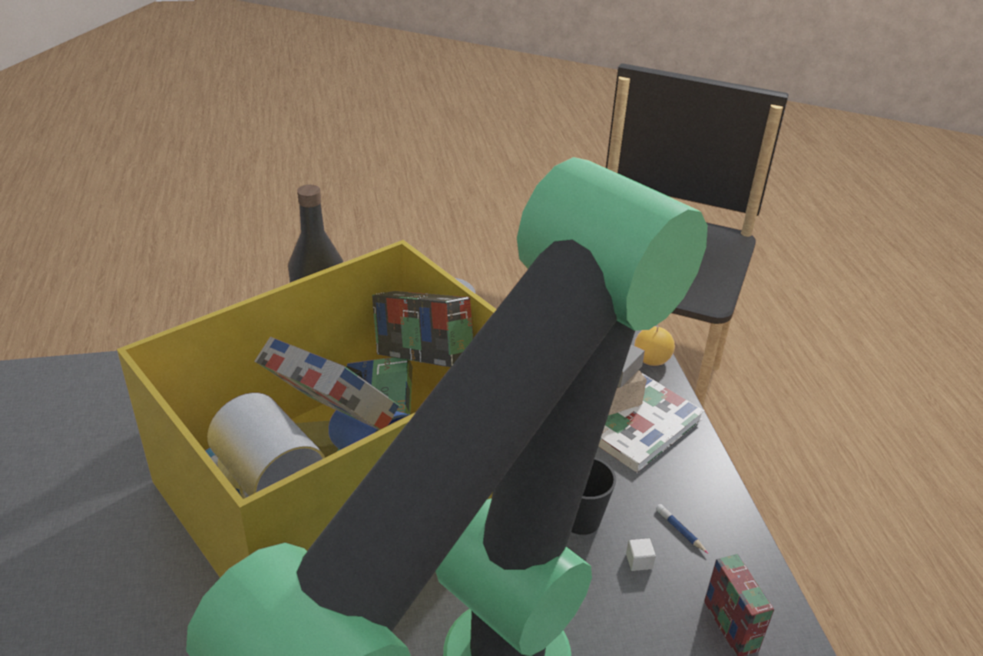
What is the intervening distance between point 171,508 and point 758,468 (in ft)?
5.452

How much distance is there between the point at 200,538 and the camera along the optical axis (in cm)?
108.0

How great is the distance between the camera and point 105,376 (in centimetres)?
135.2

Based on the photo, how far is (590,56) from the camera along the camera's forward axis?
4.538 metres

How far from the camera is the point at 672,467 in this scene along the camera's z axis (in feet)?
4.091

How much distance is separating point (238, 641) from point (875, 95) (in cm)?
421.1

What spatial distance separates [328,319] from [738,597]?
0.622 metres

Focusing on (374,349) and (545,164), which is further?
(545,164)

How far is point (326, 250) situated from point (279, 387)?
0.639 ft

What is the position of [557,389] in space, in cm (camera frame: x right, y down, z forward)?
(4.8, 4.5, 67.8)

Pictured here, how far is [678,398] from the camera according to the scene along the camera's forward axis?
133.3 centimetres

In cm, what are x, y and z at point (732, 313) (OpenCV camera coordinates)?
(56.5, -3.3, 216.5)

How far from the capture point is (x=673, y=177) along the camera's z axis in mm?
2428

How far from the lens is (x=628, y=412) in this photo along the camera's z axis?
4.279 feet

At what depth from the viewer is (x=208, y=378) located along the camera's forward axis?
115.8 cm

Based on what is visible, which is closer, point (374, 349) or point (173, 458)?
point (173, 458)

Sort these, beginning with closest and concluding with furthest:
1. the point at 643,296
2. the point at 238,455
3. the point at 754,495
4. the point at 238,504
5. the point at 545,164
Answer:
the point at 643,296 < the point at 238,504 < the point at 238,455 < the point at 754,495 < the point at 545,164
